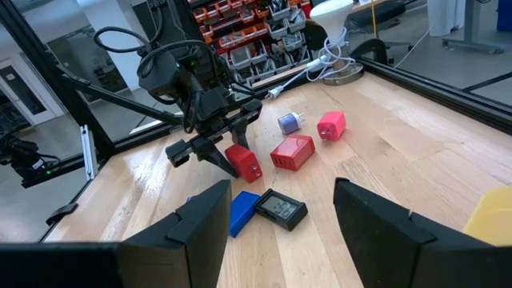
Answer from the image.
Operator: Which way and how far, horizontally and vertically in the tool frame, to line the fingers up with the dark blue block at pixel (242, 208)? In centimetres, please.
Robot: The gripper should go 3 cm to the left and 14 cm down.
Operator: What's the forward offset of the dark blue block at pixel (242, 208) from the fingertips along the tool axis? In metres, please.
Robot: About 0.19 m along the axis.
